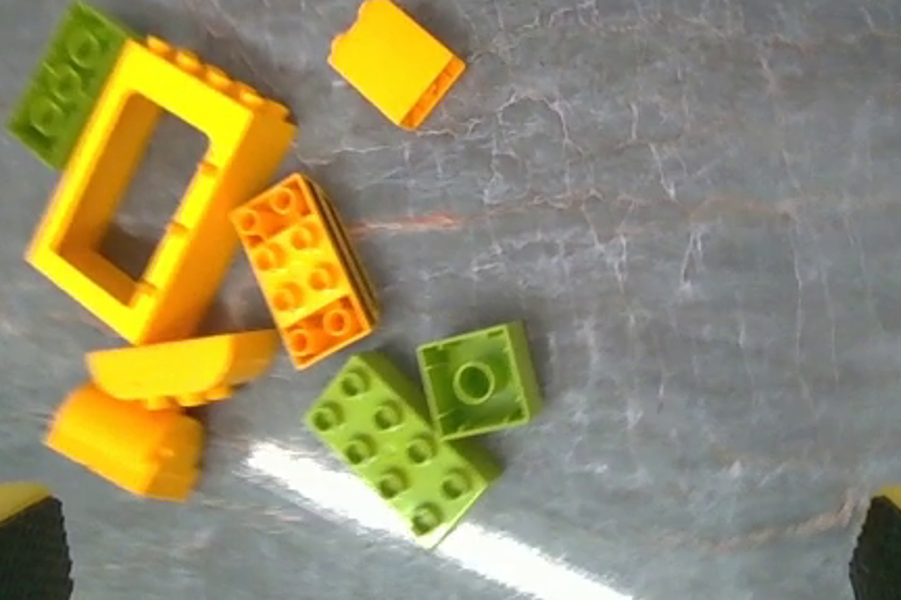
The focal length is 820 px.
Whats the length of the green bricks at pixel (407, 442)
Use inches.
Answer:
I'd guess 2.5 in.
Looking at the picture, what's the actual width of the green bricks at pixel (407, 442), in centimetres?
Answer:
roughly 3.3 cm
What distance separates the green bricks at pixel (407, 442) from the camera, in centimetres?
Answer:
The green bricks at pixel (407, 442) sits about 27.0 cm away.
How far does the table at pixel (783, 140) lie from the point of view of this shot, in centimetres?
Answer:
The camera is 25.9 cm from the table at pixel (783, 140).
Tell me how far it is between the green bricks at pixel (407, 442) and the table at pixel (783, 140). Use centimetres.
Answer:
I'd say 15.6 cm.
